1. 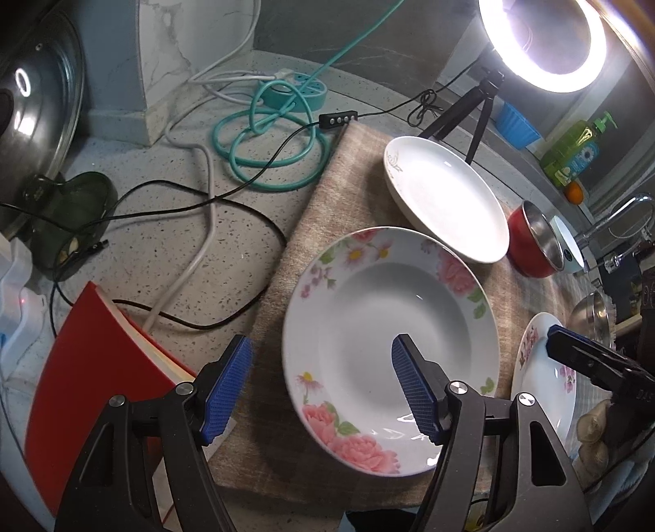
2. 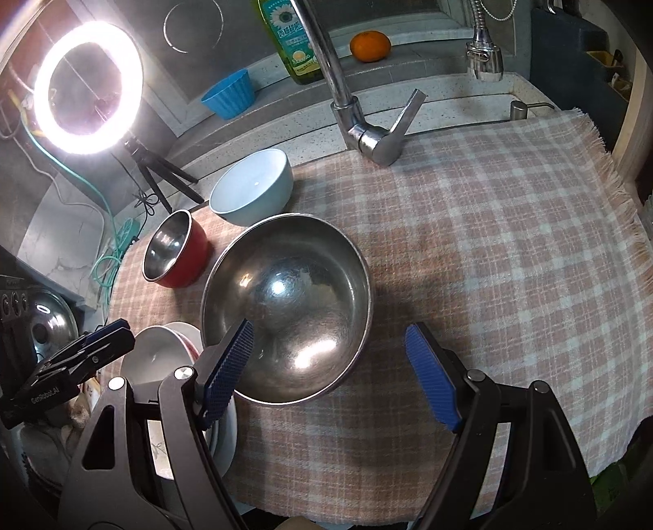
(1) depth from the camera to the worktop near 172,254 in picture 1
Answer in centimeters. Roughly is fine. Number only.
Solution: 19
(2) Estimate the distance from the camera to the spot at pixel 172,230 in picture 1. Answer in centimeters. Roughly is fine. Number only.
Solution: 20
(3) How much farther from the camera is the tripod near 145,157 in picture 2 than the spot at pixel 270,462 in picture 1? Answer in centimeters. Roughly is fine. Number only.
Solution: 23
